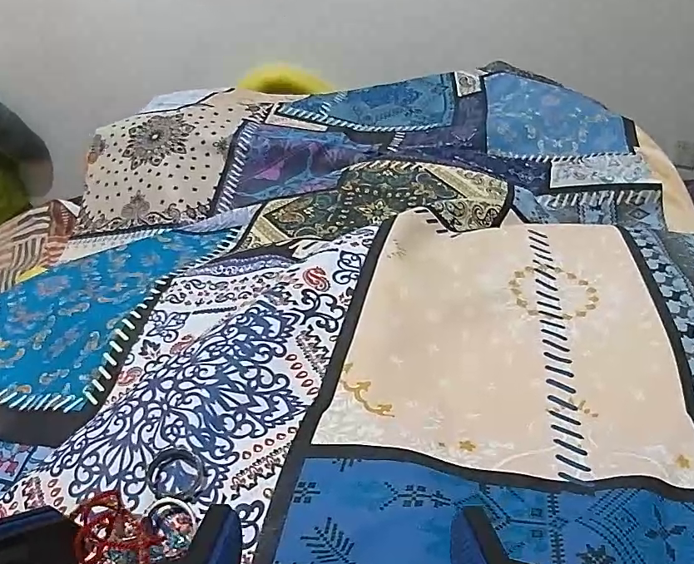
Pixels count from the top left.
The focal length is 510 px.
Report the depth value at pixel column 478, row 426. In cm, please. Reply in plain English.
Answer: Close to 19.5 cm.
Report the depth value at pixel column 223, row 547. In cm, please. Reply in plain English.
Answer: Close to 9.2 cm.
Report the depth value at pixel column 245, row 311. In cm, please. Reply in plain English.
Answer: Close to 25.1 cm.
